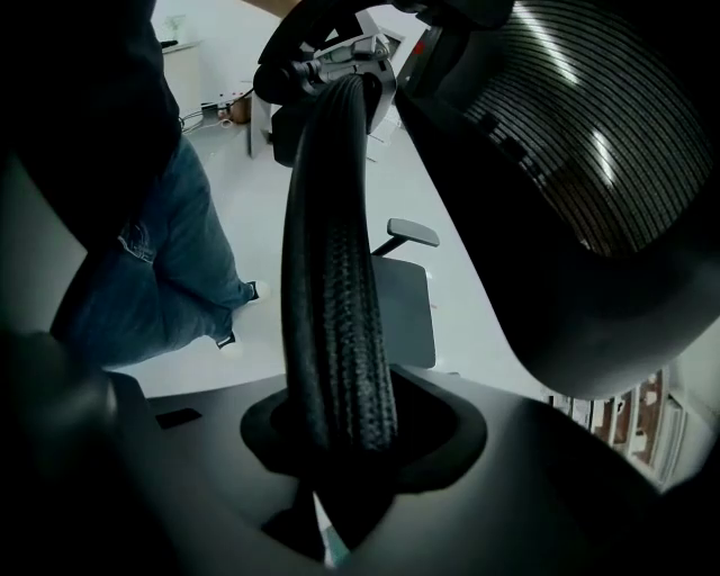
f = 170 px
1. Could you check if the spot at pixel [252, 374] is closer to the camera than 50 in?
yes
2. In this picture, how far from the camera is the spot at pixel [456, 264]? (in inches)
67.2 in
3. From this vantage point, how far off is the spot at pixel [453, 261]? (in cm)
171.1 cm
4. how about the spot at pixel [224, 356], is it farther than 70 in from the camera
no
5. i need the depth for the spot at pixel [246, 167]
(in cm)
122.2 cm
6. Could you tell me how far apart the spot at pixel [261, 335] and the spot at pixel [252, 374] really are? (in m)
0.233 m
